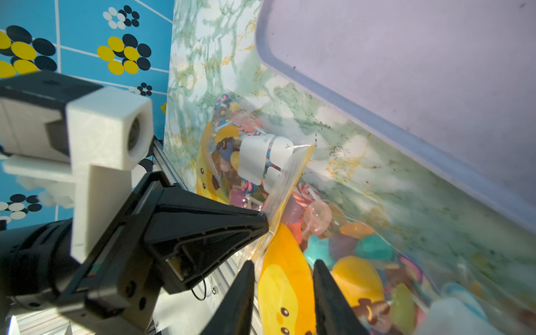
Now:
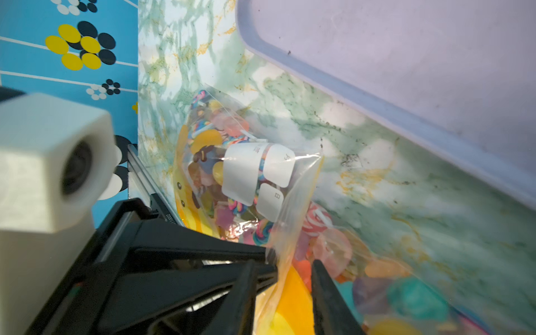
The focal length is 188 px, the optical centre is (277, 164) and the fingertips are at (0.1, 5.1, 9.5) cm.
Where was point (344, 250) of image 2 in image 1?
[325, 214]
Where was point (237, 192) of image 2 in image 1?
[249, 172]
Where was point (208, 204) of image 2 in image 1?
[225, 188]
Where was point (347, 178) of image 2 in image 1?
[334, 165]
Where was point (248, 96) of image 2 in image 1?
[261, 100]
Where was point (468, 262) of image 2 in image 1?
[414, 225]
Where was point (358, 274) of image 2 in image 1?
[334, 232]
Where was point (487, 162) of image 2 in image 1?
[424, 151]
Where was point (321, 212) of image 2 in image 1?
[313, 190]
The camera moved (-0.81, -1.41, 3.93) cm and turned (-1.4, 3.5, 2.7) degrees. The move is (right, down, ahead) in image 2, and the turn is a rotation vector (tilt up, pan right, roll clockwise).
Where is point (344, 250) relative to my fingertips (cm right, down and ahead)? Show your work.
In image 1: (325, 214)
Lens distortion: small
Without the rotation = (325, 214) rotated by (1.4, -3.5, -2.7) degrees = (315, 206)
Parallax in y = 206 - 250 = -44 px
Pixels from centre = 206 - 164 = 42 px
Depth = (focal length * move down - pixels from centre * move ahead) / parallax = (188 * (-1.41) - 42 * 3.93) / (-44) = (-265.08 - 165.06) / (-44) = -430.14 / (-44) = 9.8 cm
Right of the camera ≈ 3.5 cm
Down from the camera ≈ 4.2 cm
From the fingertips = (right, down, depth) - fingertips = (3.5, 4.2, 9.8) - (0.1, 5.1, 9.5) = (3.4, -0.9, 0.3) cm
Would the fingertips close on that exact spot? maybe
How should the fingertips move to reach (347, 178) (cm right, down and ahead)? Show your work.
In image 1: (334, 165)
Lens distortion: small
Without the rotation = (334, 165) rotated by (1.4, -3.5, -2.7) degrees = (322, 158)
Parallax in x = 322 - 347 = -25 px
Pixels from centre = 322 - 277 = 45 px
Depth = (focal length * move right - pixels from centre * move ahead) / parallax = (188 * (-0.81) - 45 * 3.93) / (-25) = (-152.28 - 176.85) / (-25) = -329.13 / (-25) = 13.2 cm
Right of the camera = (x - centre x) * depth / focal length = (347 - 277) * 13.2 / 188 = 4.9 cm
Down from the camera = (y - centre y) * depth / focal length = (178 - 164) * 13.2 / 188 = 1.0 cm
From the fingertips = (right, down, depth) - fingertips = (4.9, 1.0, 13.2) - (0.1, 5.1, 9.5) = (4.8, -4.1, 3.7) cm
Would the fingertips close on that exact spot? no
